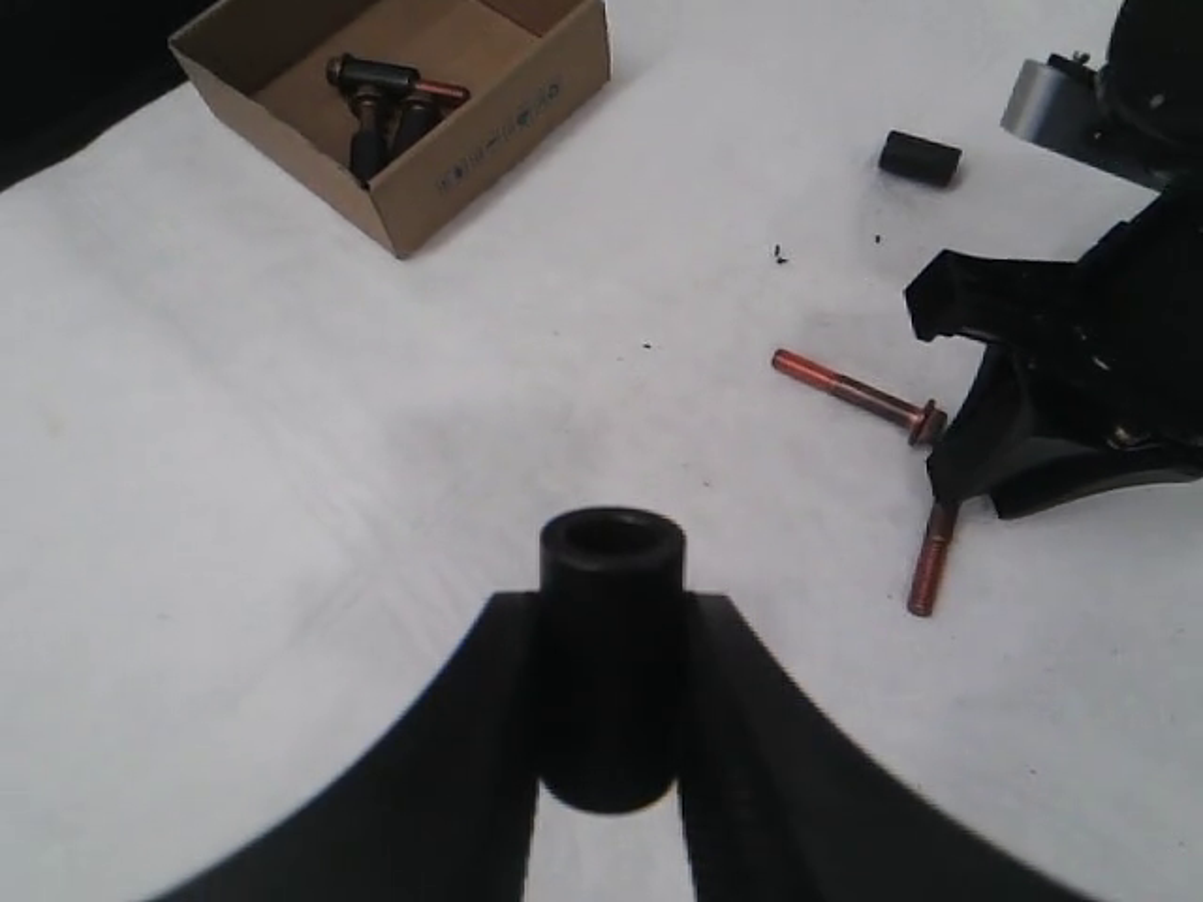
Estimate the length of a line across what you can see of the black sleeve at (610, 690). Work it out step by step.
Actual size ≈ 3.6 cm
Edges: (610, 508), (610, 812)
Apparent size = 812 - 508 = 304 px
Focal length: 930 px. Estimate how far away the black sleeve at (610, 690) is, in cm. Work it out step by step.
Distance = focal length × actual size / apparent size = 930 × 3.6 / 304 = 11.0 cm
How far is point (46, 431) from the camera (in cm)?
41.1
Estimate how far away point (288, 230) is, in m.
0.455
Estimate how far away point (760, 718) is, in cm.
8.5
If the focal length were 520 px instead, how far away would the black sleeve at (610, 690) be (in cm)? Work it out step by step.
Distance = focal length × actual size / apparent size = 520 × 3.6 / 304 = 6.2 cm
